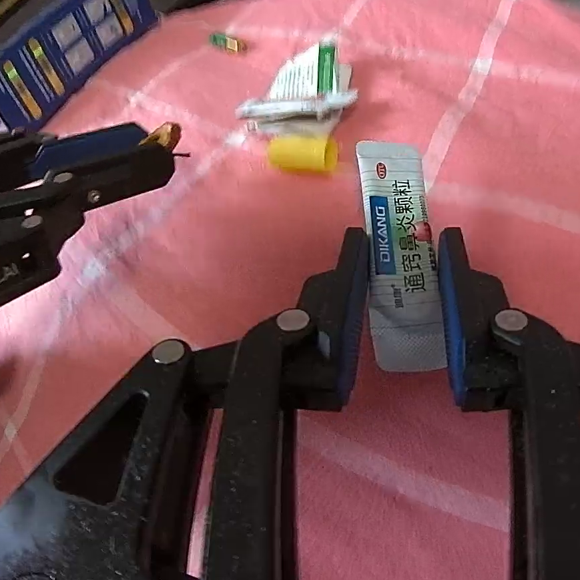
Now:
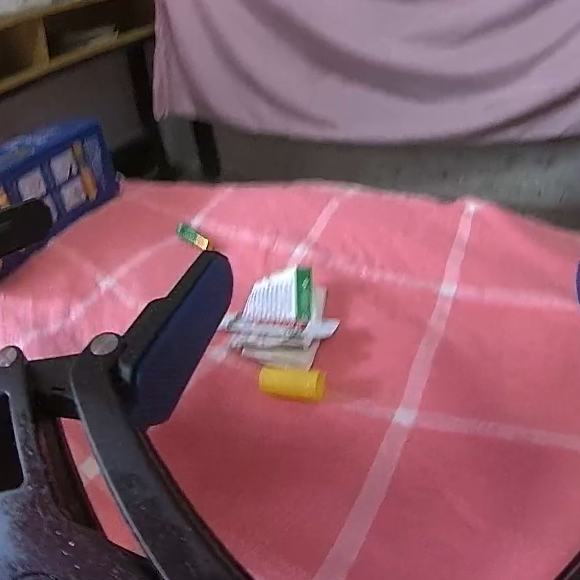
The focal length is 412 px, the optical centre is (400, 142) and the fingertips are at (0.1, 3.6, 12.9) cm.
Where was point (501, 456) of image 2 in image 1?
[527, 235]
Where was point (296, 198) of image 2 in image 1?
out of view
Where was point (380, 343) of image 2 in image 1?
[402, 114]
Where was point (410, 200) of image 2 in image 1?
out of view
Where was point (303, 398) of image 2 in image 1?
[314, 170]
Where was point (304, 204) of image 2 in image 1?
out of view
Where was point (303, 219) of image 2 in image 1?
[335, 9]
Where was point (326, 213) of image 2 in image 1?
[358, 3]
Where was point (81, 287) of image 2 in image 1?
[112, 109]
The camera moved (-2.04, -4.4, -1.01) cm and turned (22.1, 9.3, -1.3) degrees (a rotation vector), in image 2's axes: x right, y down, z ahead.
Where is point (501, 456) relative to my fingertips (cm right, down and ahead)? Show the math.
In image 1: (527, 235)
Lens distortion: too large to triangulate
Depth ≈ 12.7 cm
Right of the camera ≈ 4.1 cm
Down from the camera ≈ 12.8 cm
Offset = (right, down, depth) - fingertips = (4.1, 12.8, 12.7) - (0.1, 3.6, 12.9) = (4.0, 9.2, -0.2) cm
Would the fingertips close on that exact spot? no
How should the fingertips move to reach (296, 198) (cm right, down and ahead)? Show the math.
In image 1: out of view, so can't triangulate
Depth ≈ 33.7 cm
Right of the camera ≈ -8.8 cm
Down from the camera ≈ 4.8 cm
Offset = (right, down, depth) - fingertips = (-8.8, 4.8, 33.7) - (0.1, 3.6, 12.9) = (-8.9, 1.2, 20.8) cm
Would the fingertips close on that exact spot? no
